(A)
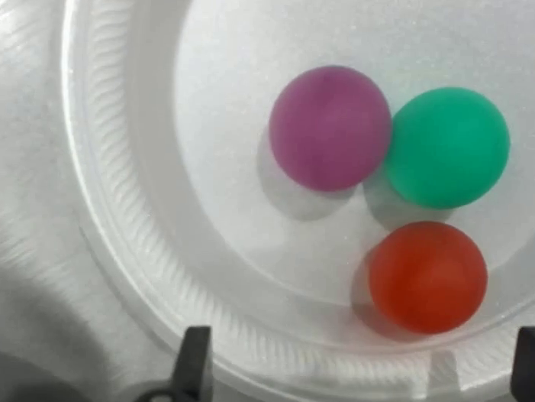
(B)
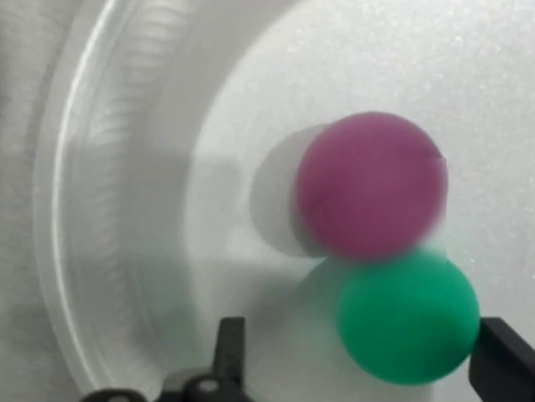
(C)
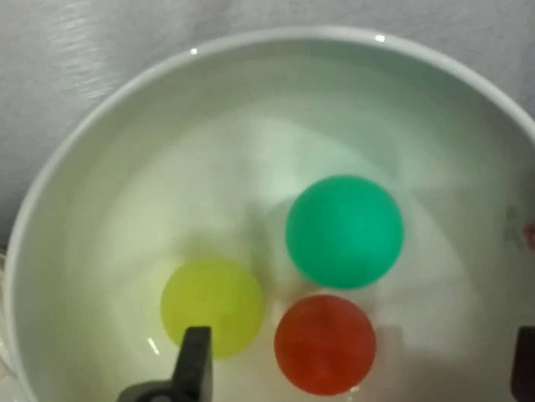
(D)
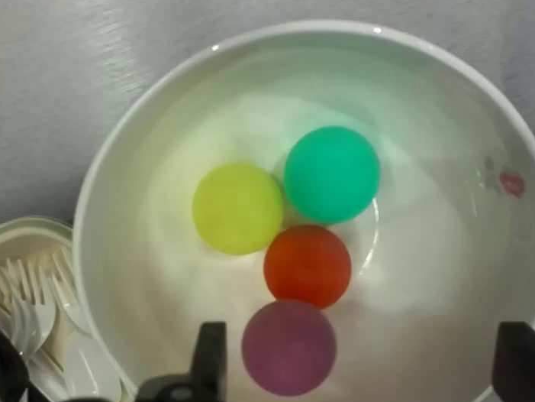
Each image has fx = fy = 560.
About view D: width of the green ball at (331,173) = 40mm
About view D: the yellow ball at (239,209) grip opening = 40mm
